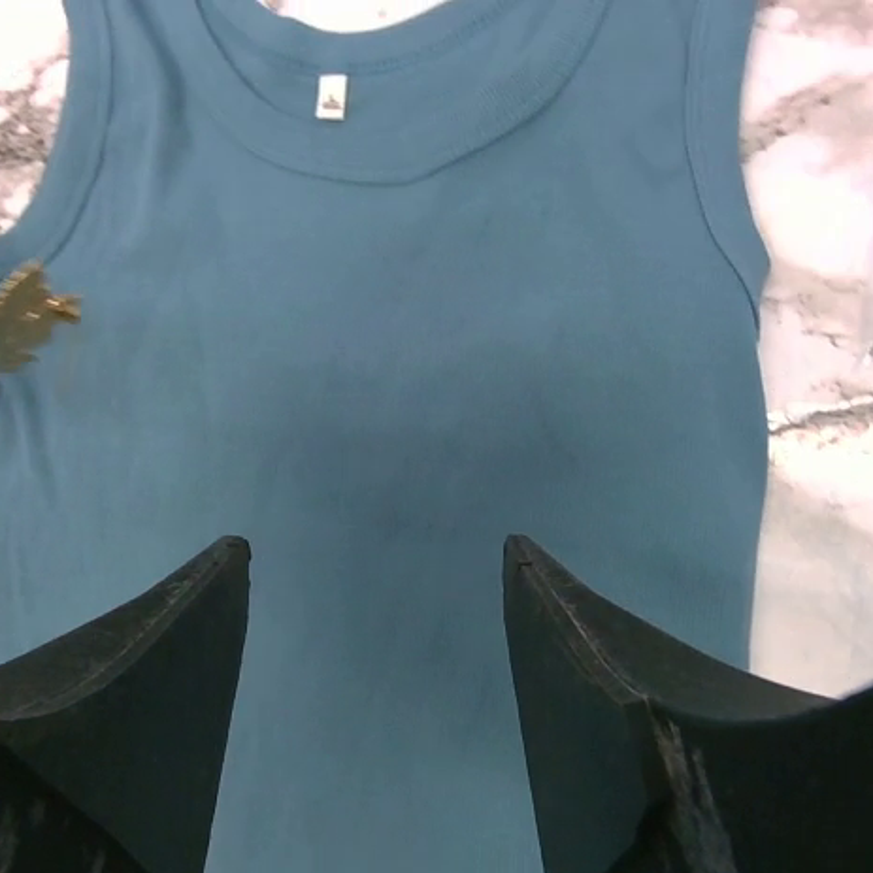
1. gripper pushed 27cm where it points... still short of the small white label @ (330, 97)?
No
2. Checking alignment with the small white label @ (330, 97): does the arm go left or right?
left
